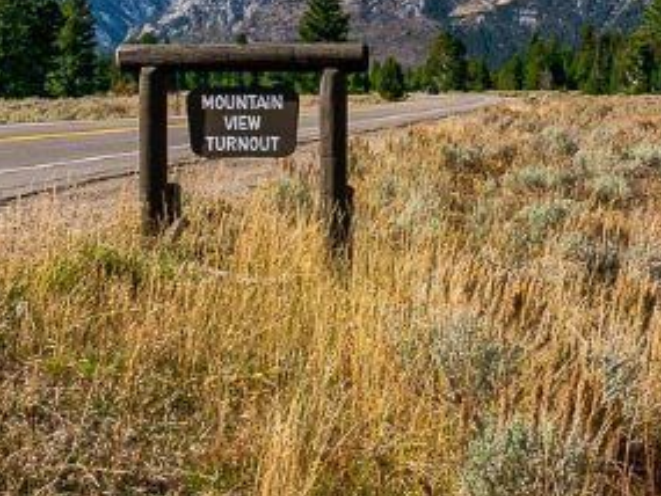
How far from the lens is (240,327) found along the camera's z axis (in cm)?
610

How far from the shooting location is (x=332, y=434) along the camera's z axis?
15.7 feet

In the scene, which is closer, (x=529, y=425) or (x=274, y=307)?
(x=529, y=425)

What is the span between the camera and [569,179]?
1350 centimetres

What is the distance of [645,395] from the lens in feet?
15.7

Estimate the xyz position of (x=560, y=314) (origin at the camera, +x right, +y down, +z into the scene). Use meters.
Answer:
(1.51, 0.43, 6.24)

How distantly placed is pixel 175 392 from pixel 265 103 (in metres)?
3.43

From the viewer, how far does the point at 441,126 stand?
2527cm

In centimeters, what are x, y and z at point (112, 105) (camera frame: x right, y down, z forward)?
(-797, -536, 3622)

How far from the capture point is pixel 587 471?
156 inches

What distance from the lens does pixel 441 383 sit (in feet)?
16.9

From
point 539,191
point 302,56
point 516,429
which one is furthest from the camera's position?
point 539,191

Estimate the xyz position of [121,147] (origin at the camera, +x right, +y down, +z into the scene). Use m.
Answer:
(-4.11, -2.07, 19.65)

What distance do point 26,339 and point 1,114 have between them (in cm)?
2830

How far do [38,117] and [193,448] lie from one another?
29.3 metres

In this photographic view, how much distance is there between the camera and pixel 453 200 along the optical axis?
12.2m

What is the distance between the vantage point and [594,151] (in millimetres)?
16404

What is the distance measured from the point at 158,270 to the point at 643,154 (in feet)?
36.1

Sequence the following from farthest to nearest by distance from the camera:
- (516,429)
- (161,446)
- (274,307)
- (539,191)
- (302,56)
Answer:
(539,191)
(302,56)
(274,307)
(161,446)
(516,429)

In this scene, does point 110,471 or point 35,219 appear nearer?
point 110,471

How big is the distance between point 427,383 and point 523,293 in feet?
7.18

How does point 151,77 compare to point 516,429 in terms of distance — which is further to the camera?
point 151,77

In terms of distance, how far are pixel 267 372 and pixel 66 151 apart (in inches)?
536
